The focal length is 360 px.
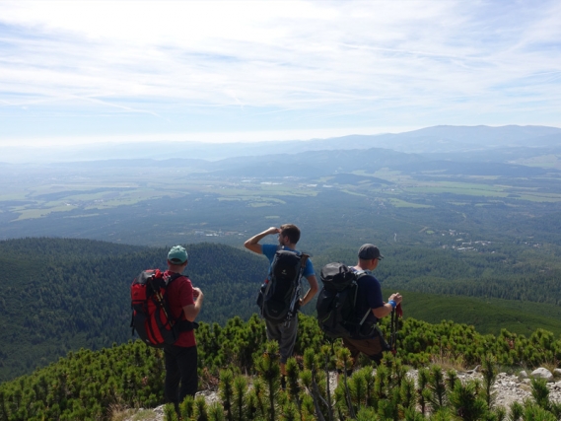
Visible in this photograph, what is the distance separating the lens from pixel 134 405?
891cm

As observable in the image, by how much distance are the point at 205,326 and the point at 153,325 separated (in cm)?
551

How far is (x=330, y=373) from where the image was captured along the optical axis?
28.0 ft

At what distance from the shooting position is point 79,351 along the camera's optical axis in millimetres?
13775

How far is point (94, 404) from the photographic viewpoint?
897 cm

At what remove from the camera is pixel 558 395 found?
632 centimetres

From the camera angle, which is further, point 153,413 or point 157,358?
point 157,358

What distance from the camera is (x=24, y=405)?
977cm

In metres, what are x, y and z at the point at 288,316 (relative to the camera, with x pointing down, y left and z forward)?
(1.89, -0.14, 6.40)

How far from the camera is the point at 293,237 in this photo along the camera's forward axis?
6694 mm

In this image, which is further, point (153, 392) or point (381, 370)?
point (153, 392)

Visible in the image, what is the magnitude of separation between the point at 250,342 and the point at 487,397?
653cm

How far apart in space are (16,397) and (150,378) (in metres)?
3.77

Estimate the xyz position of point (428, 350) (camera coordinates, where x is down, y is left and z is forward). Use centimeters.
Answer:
(384, -403, 978)

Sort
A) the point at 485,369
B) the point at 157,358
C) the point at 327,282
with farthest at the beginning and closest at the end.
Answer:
the point at 157,358 → the point at 327,282 → the point at 485,369

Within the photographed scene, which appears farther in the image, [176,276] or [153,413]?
[153,413]

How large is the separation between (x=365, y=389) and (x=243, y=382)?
1573mm

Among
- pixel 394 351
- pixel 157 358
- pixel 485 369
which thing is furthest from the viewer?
pixel 157 358

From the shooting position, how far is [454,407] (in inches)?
154

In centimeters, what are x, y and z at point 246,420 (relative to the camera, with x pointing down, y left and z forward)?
(272, 43, 469)

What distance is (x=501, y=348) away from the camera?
31.1 ft

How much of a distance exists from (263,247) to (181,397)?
123 inches

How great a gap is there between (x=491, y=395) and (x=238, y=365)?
6592mm
